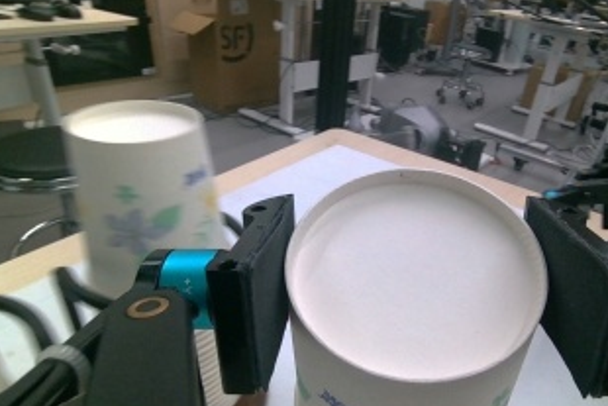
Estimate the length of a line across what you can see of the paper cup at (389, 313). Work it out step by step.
Physical size ≈ 4.8 cm
Opposite edges: (291, 313), (540, 313)
Size in pixels = 540 − 291 = 249 px
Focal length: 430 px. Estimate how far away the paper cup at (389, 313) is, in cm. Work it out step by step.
Distance = focal length × physical size / size in pixels = 430 × 4.8 / 249 = 8.3 cm
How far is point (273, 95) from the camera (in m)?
2.848
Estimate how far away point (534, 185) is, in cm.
247.5
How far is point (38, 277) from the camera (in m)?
0.364
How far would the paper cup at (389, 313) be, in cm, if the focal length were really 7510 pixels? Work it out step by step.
Distance = focal length × physical size / size in pixels = 7510 × 4.8 / 249 = 144.8 cm
